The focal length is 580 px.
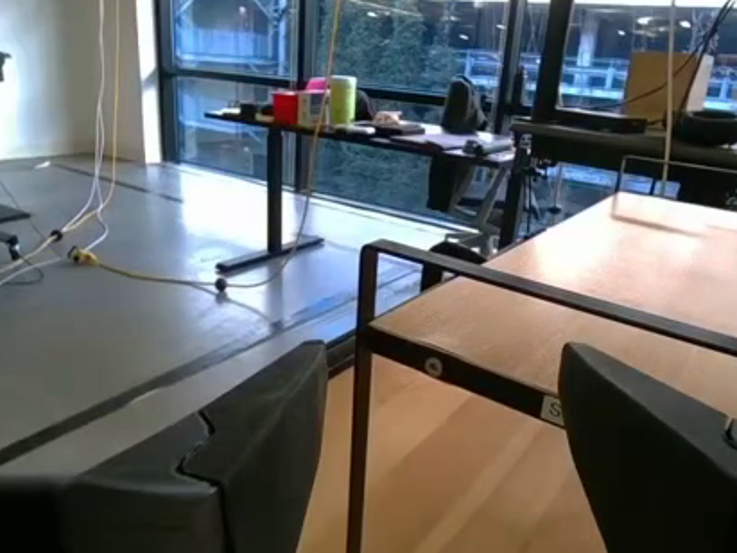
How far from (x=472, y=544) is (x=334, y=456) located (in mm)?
104

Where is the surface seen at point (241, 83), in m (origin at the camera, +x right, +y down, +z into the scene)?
(-0.987, -1.503, 4.537)

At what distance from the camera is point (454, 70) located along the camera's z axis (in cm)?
349.3

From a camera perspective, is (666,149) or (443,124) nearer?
(666,149)

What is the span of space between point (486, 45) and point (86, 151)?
3.517 m

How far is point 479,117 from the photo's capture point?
2.825 meters

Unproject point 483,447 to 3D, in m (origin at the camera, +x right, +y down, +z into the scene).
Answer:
(0.079, 0.117, 0.395)

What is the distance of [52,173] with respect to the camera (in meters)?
4.515

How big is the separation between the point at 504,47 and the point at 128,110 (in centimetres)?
324.7

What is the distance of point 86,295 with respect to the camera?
8.648 feet

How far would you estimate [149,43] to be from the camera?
4803mm

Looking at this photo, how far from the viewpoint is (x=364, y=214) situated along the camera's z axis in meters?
4.020

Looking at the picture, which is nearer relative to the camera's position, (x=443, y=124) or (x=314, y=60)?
(x=443, y=124)

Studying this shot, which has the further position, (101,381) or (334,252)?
(334,252)

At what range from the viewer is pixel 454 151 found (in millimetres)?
2116

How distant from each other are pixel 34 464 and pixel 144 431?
0.931 feet

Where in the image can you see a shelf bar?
[605,304]

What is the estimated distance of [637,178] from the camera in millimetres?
1036
